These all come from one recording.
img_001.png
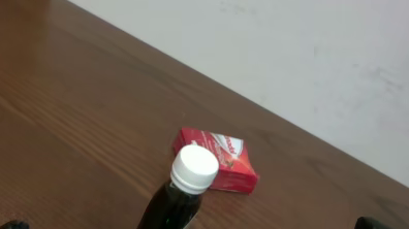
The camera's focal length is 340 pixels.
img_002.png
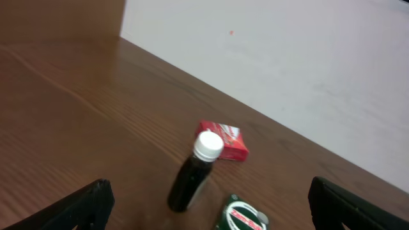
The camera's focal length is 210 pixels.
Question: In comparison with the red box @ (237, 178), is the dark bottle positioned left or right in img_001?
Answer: left

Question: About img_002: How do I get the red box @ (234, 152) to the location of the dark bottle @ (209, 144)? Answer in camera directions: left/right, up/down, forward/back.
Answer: left: 1.9 in, then up: 1.4 in, then back: 6.1 in

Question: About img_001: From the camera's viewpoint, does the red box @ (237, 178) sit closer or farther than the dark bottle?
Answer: farther

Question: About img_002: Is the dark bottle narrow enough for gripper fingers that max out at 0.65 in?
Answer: no

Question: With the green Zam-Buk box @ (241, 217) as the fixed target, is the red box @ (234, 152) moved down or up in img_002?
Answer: down

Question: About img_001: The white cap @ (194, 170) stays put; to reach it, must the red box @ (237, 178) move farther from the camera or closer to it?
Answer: closer

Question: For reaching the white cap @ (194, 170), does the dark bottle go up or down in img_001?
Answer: up

